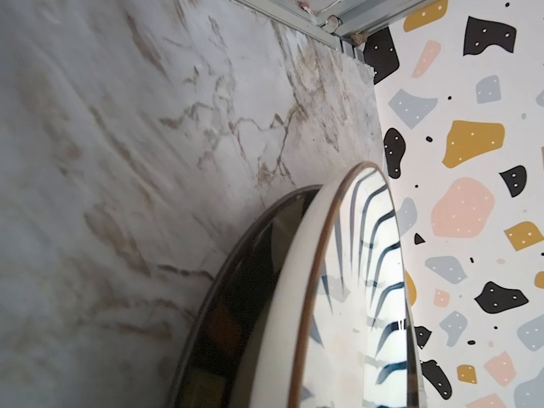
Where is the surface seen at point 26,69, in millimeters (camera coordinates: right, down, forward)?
(-67, -34, 98)

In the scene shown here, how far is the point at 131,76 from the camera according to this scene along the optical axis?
0.123 meters

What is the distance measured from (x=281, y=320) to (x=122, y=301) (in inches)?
2.36

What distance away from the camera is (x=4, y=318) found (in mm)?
82

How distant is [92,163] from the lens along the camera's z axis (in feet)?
0.349

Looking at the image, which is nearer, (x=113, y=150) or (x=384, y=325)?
(x=113, y=150)

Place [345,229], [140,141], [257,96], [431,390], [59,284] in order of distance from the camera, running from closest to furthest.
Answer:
[59,284] → [140,141] → [345,229] → [257,96] → [431,390]

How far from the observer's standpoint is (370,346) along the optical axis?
0.184 m

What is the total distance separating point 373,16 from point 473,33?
0.301 feet

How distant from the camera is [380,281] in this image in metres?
0.185

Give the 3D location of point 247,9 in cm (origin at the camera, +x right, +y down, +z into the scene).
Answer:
(-1.2, -9.3, 18.6)

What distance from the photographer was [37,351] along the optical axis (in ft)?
0.280

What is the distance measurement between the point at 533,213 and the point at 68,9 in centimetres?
36.9

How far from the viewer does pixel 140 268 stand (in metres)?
0.111

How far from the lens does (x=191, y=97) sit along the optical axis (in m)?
0.144

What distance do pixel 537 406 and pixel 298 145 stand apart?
0.366m

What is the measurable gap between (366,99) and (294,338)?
0.282 metres

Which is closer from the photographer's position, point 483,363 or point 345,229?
point 345,229

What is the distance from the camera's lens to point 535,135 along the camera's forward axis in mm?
299

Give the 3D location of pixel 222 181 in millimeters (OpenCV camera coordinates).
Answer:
(-21, -8, 149)

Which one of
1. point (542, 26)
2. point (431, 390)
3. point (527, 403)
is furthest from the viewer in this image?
point (431, 390)

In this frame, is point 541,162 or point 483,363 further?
point 483,363

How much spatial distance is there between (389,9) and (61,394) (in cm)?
37.3
